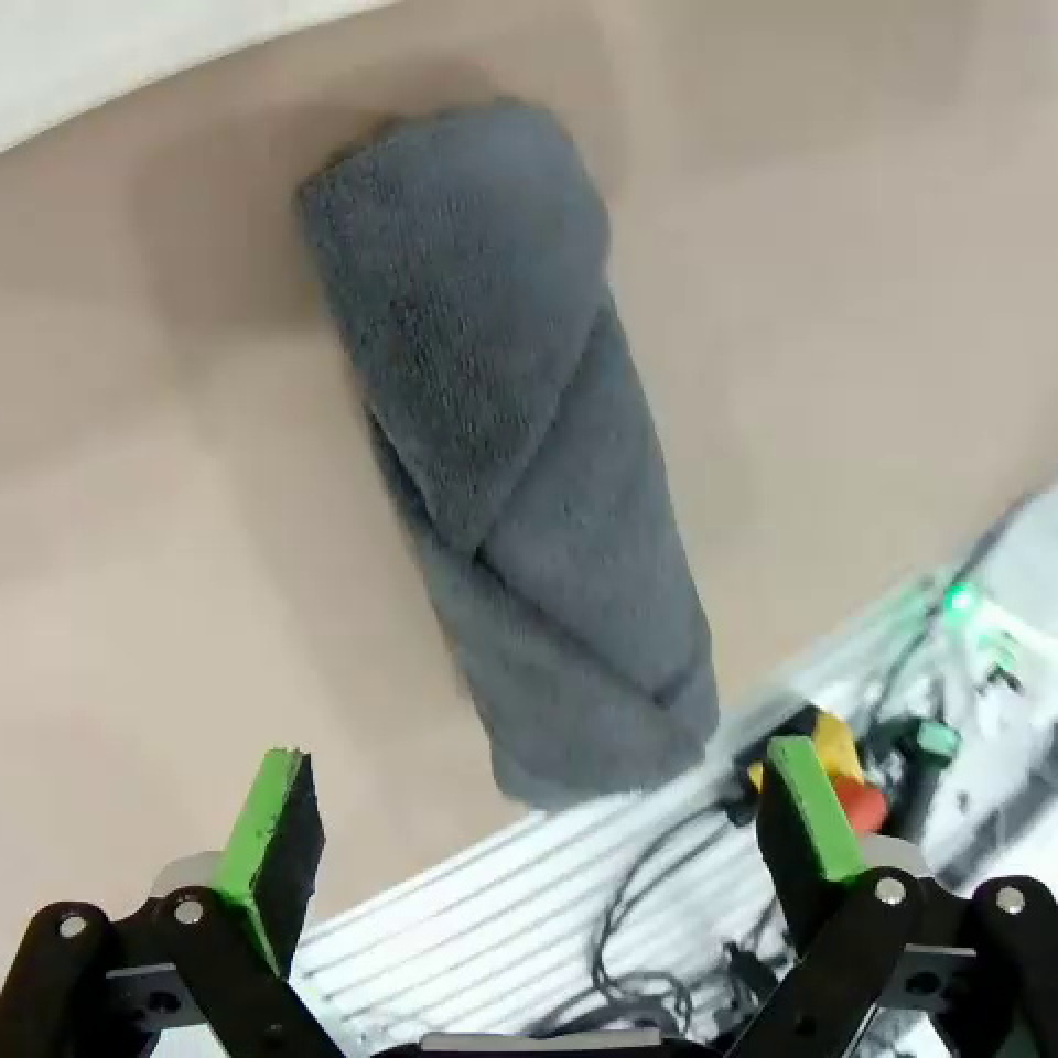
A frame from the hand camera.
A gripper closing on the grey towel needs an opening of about 7.6 centimetres.
